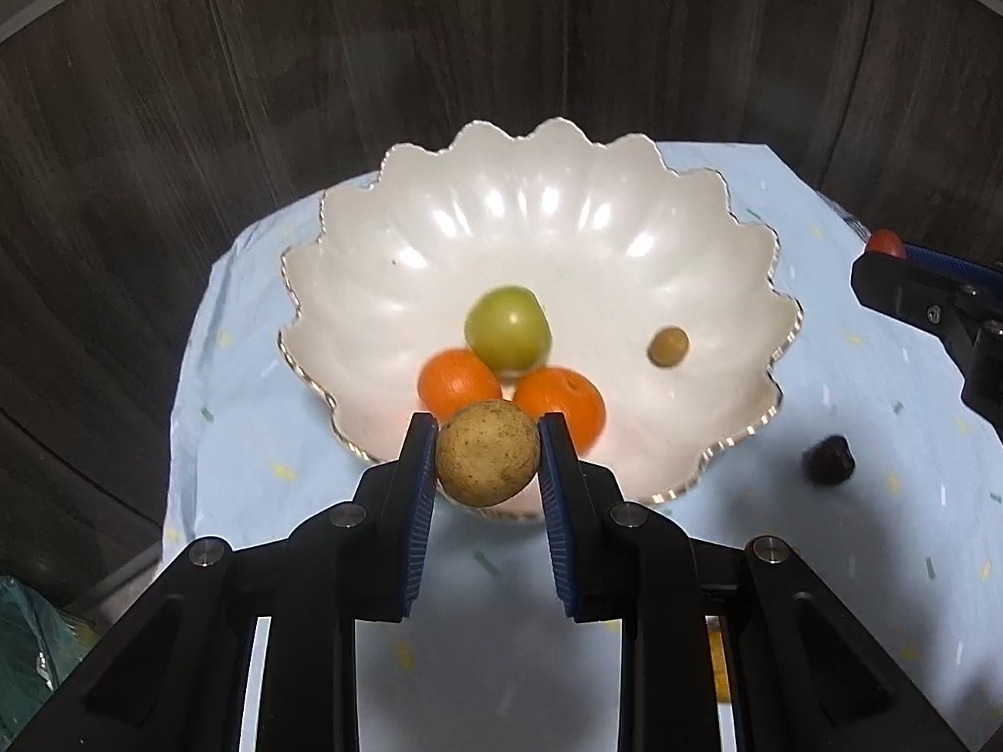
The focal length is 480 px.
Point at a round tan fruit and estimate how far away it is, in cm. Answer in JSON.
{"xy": [487, 453], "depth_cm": 10.3}
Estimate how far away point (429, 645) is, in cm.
17.4
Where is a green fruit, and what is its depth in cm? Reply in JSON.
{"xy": [508, 328], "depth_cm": 23.6}
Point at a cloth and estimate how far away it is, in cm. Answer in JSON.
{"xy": [879, 399], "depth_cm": 23.2}
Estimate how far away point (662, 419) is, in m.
0.23
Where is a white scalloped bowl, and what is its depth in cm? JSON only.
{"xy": [647, 214], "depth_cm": 31.9}
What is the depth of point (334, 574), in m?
0.06
